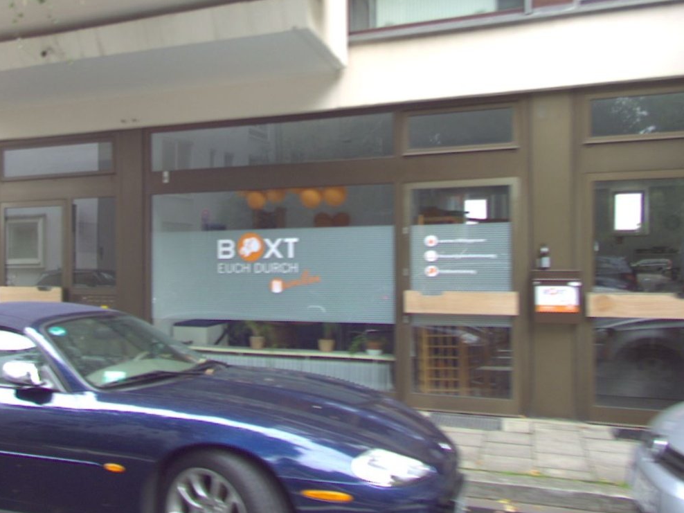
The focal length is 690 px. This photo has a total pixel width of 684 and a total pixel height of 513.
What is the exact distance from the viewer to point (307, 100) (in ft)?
22.1

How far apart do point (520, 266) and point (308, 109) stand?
240cm

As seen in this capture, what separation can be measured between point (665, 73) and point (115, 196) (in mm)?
5259

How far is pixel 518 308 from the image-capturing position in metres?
6.35

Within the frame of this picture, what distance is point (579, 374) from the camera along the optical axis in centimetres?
627

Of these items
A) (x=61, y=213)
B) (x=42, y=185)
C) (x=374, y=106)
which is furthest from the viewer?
(x=61, y=213)

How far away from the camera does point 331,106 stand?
6.65 meters

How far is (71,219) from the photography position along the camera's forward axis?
918cm

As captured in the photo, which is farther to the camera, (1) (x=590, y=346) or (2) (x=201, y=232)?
(2) (x=201, y=232)

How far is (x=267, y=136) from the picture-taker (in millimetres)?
8036

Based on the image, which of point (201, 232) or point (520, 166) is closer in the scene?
point (520, 166)

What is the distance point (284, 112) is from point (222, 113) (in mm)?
661

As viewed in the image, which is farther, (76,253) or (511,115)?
(76,253)

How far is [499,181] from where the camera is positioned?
643 centimetres

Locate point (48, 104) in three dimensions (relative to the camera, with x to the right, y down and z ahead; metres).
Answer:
(-3.33, -1.69, 7.41)

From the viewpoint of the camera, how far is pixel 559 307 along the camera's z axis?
6173mm

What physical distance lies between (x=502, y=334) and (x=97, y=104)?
4893 millimetres

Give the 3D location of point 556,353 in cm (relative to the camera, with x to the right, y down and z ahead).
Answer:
(178, 80, 630)

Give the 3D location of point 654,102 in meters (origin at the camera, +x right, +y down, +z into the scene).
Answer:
(2.87, -1.40, 7.08)

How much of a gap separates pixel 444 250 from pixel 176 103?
122 inches

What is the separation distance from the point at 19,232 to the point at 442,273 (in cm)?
519

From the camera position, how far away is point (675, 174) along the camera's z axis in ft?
20.2

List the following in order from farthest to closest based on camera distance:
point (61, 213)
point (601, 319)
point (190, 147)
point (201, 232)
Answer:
point (61, 213) > point (190, 147) > point (201, 232) > point (601, 319)
